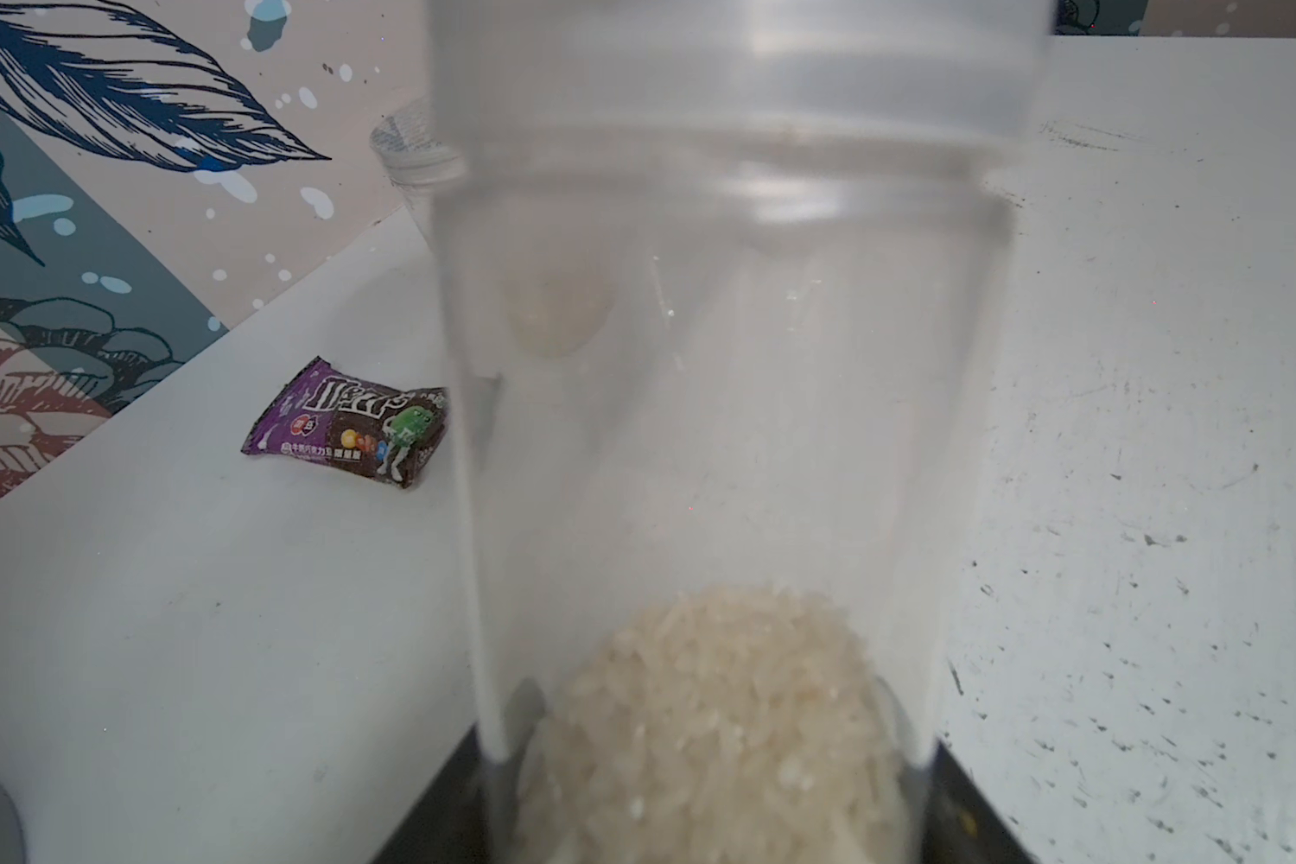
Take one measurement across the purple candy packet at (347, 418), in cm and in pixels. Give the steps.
True span ≈ 4.5 cm
Opposite edges: (337, 466), (356, 378)
Apparent span = √((356 - 337)² + (466 - 378)²) = 90 px
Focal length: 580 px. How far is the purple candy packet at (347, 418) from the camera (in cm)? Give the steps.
Depth = focal length × true span / apparent span = 580 × 4.5 / 90 = 29.0 cm
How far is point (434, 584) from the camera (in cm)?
25.2
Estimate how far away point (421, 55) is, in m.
0.535
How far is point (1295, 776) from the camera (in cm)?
16.1
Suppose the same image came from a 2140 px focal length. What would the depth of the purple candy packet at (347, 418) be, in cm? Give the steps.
Depth = focal length × true span / apparent span = 2140 × 4.5 / 90 = 107.0 cm
